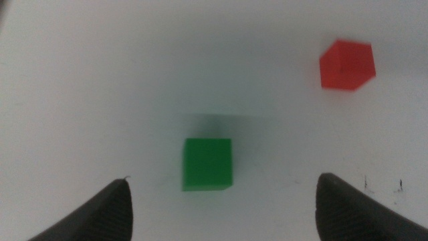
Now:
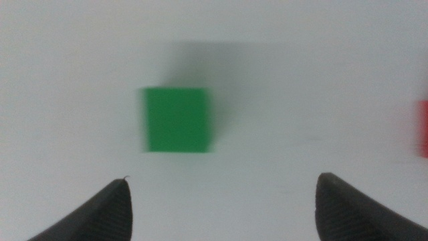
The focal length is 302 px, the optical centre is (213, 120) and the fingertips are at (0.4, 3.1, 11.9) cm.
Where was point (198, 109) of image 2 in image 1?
[224, 152]
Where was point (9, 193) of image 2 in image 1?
out of view
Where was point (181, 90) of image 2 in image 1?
[212, 139]
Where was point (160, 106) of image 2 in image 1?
[196, 151]
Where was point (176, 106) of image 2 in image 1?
[208, 151]
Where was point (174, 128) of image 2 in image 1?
[206, 167]
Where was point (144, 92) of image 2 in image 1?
[185, 141]
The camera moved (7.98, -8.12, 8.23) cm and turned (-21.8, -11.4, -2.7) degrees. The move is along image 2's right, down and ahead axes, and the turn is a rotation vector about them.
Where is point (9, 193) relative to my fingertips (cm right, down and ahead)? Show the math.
In image 1: out of view, so can't triangulate
Depth by eye ~ 28.3 cm
Right of the camera = (x - centre x) * depth / focal length = (9 - 213) * 28.3 / 302 = -19.1 cm
Down from the camera = (y - centre y) * depth / focal length = (193 - 120) * 28.3 / 302 = 6.8 cm
Offset = (right, down, depth) - fingertips = (-19.1, 6.8, 28.3) - (0.4, 3.1, 11.9) = (-19.5, 3.7, 16.4) cm
Between the fingers? no
